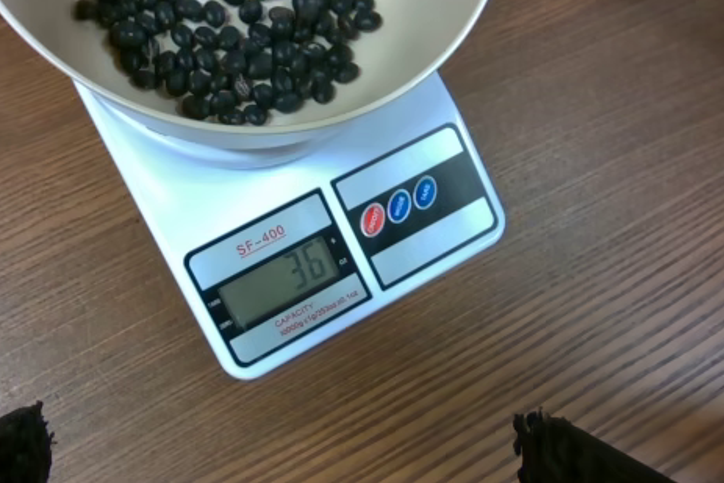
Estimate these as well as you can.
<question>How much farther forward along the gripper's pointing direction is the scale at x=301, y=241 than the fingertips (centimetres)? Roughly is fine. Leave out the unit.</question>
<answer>13</answer>
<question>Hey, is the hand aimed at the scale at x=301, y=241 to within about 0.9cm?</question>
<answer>No</answer>
